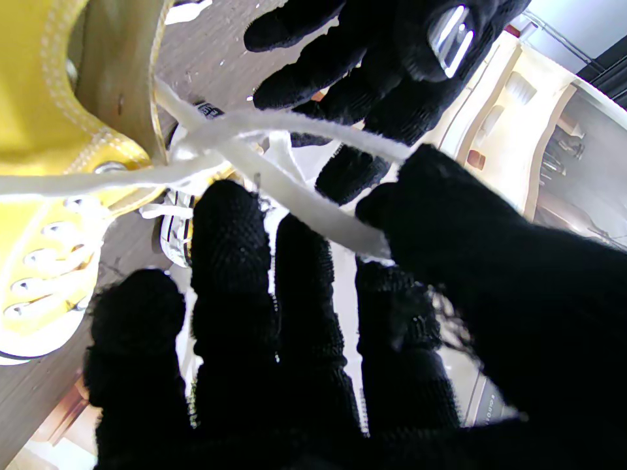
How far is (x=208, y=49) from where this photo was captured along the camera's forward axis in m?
0.27

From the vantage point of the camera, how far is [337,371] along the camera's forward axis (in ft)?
0.41

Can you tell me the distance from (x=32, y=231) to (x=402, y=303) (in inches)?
5.54

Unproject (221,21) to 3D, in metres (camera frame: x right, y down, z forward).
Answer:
(-0.068, -0.158, 0.261)

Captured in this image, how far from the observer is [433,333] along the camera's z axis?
124mm

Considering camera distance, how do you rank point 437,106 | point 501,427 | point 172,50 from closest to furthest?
point 501,427 → point 437,106 → point 172,50

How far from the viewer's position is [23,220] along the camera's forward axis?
12.4 cm

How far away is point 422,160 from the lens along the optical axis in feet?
0.27

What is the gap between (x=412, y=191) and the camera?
0.08 metres

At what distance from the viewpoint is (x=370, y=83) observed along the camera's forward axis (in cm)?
17.4

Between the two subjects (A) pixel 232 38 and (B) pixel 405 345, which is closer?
(B) pixel 405 345

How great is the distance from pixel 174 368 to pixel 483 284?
83 mm

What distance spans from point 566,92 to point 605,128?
120 mm

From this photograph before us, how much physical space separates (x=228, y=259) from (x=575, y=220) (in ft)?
2.92

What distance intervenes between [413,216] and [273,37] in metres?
0.16

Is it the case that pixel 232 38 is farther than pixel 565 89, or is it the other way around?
pixel 565 89

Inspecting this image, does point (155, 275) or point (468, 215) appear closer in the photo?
point (468, 215)

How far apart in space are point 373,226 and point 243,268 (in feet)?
0.13

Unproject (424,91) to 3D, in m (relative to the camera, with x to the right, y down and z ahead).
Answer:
(0.046, -0.060, 0.155)

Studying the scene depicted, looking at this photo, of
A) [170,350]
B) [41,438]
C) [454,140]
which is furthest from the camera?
[454,140]

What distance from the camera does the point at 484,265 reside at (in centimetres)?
6.3

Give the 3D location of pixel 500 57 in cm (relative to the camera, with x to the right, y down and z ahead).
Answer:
(40.3, -38.4, 80.7)

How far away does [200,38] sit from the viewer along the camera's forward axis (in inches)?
9.67
